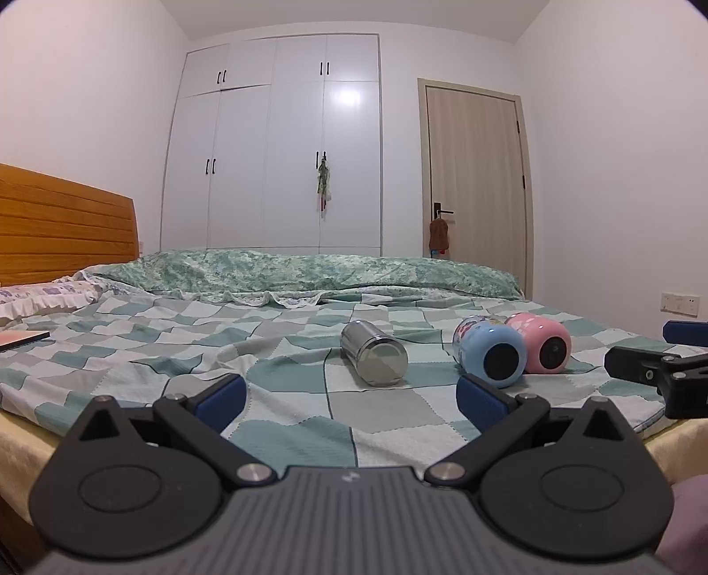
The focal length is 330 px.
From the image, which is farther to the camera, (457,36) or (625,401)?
(457,36)

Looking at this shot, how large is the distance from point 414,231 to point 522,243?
0.890m

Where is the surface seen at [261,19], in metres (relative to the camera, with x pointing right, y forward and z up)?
(-0.789, 2.013, 2.370)

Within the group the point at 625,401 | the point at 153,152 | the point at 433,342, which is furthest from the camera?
the point at 153,152

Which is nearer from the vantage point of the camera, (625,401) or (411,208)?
(625,401)

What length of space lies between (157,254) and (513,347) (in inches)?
56.53

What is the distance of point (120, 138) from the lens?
1.579 m

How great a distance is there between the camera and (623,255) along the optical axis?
1.367 m

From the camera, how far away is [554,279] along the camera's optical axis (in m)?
2.102

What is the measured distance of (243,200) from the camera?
7.388ft

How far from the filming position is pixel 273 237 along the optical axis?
2279 mm

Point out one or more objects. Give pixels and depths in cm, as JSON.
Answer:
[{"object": "checked bedsheet", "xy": [282, 376], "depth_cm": 40.2}]

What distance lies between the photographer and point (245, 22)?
202.6 cm

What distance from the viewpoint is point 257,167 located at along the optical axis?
2231mm

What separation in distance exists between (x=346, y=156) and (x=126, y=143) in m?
1.584

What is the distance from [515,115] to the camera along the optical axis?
87.91 inches

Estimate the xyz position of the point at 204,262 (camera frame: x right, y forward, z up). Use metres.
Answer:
(-0.604, 1.248, 0.135)

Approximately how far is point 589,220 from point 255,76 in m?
2.666
